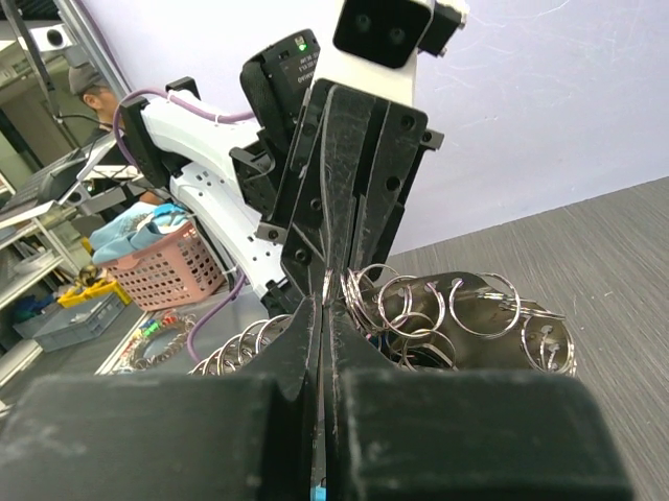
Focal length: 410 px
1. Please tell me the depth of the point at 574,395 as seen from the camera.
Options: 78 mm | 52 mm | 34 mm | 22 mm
34 mm
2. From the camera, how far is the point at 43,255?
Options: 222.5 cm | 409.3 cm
409.3 cm
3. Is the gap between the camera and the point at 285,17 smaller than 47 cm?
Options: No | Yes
No
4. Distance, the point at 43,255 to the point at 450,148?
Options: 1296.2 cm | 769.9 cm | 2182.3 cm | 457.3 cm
457.3 cm
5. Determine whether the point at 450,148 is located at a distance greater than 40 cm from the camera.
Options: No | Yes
Yes
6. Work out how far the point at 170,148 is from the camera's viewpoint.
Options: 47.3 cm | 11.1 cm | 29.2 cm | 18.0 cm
47.3 cm
